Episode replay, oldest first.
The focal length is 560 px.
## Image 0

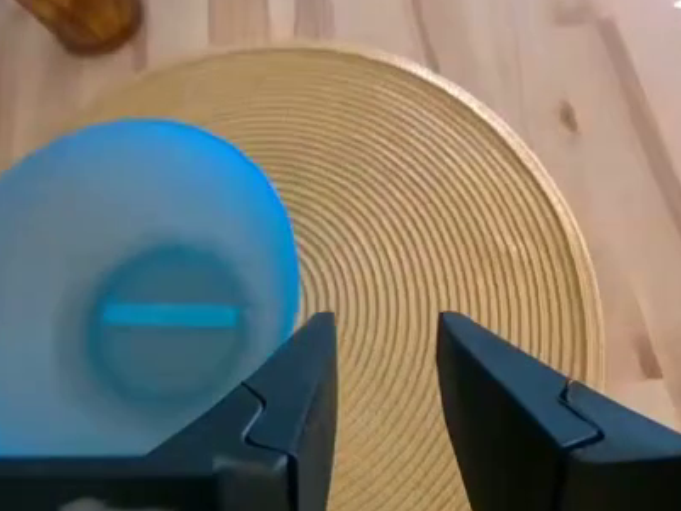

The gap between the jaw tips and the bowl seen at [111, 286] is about 24.4 centimeters.
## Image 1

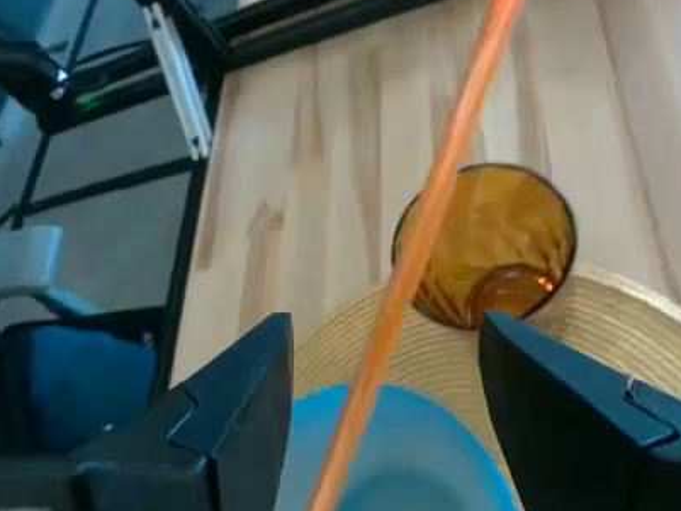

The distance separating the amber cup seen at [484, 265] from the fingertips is 24.7 centimeters.
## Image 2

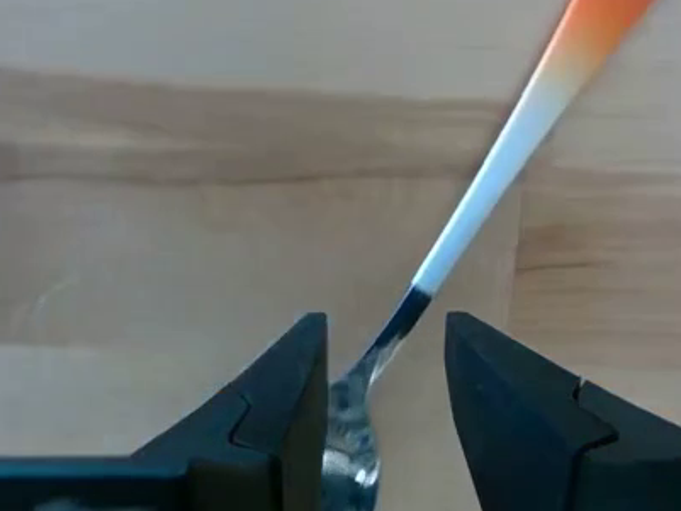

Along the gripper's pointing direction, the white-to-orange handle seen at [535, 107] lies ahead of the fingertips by 2.2 centimeters.
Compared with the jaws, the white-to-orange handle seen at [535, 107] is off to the right.
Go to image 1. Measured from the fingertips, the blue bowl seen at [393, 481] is 26.6 centimeters away.
